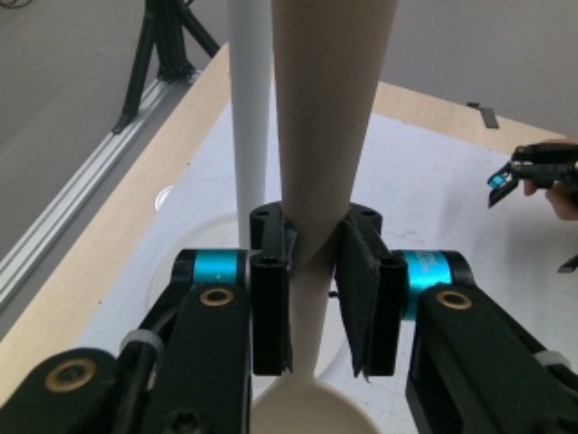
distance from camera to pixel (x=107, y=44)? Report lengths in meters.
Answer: Relative to the camera, pixel (x=107, y=44) sits at a depth of 1.5 meters.
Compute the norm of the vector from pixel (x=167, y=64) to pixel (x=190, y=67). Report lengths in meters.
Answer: Pixel (x=167, y=64) and pixel (x=190, y=67) sit about 0.1 meters from each other.
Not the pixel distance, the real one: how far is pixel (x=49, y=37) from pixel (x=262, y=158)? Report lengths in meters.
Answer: A string stretched from pixel (x=49, y=37) to pixel (x=262, y=158) would measure 1.8 meters.
